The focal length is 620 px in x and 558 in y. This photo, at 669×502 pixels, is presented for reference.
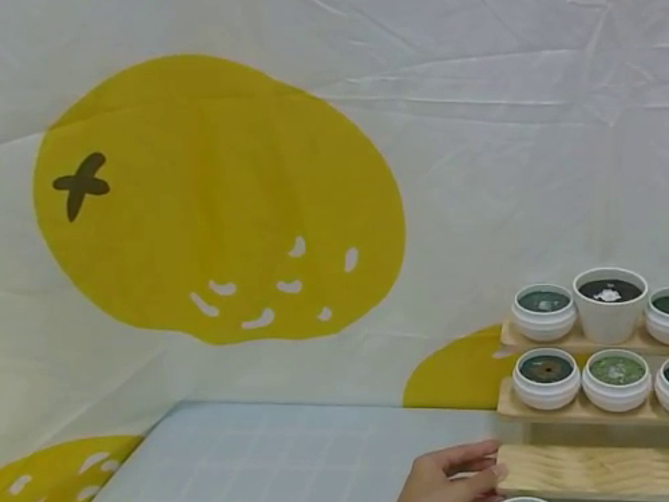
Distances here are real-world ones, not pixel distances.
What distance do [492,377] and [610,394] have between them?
0.18m

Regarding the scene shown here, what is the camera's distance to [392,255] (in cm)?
61.7

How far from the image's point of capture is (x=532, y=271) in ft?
1.90

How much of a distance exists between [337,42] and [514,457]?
42.3 centimetres

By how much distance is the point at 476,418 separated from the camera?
684 mm

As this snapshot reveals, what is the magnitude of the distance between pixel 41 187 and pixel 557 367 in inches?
18.14

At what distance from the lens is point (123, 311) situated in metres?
0.71

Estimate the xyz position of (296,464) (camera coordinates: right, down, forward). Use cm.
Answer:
(-3.7, 25.1, 68.6)

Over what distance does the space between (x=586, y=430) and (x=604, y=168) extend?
323 millimetres

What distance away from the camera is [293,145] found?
0.57 m

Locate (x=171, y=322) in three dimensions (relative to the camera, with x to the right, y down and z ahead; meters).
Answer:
(-0.160, 0.084, 0.722)

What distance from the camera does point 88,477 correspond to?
2.314 ft

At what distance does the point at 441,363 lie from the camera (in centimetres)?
67.4

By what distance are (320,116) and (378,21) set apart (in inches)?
3.94

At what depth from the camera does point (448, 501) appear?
0.49 meters

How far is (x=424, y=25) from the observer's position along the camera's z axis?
19.17 inches

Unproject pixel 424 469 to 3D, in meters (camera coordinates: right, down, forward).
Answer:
(0.075, 0.211, 0.531)

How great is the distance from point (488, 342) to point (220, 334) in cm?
28.6
